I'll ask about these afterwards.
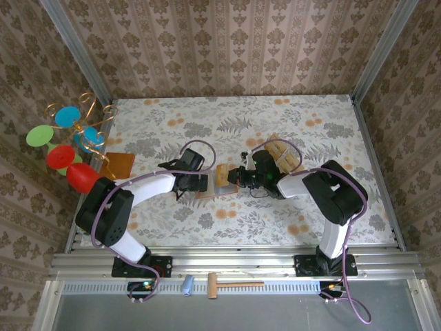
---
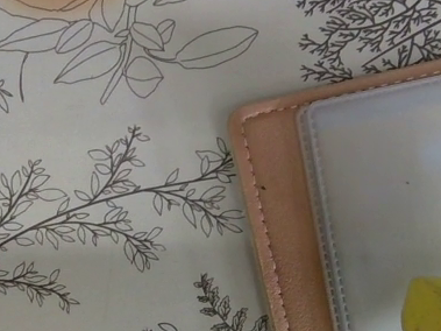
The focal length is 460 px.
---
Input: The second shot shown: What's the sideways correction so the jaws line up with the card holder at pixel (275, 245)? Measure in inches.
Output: 0.9in right
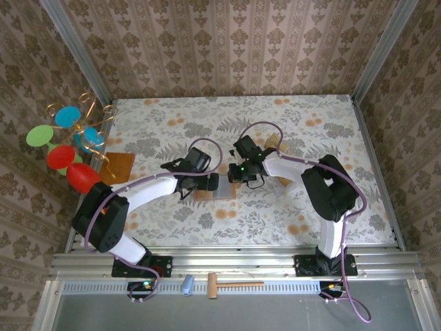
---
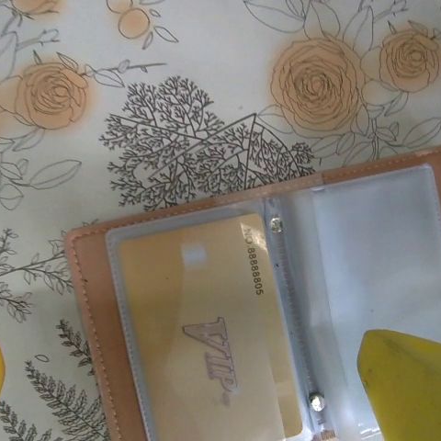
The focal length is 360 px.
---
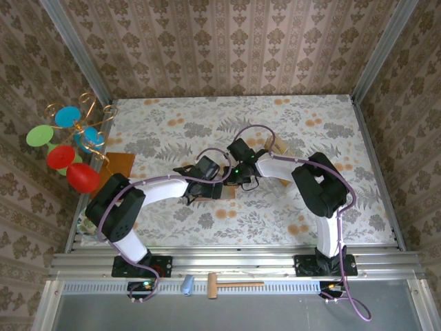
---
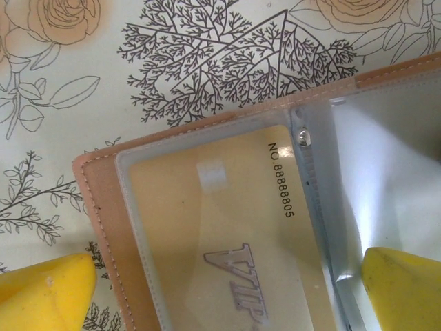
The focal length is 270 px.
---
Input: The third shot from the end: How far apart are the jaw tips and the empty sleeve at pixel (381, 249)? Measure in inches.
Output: 3.8in
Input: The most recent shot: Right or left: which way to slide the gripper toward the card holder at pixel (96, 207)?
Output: left
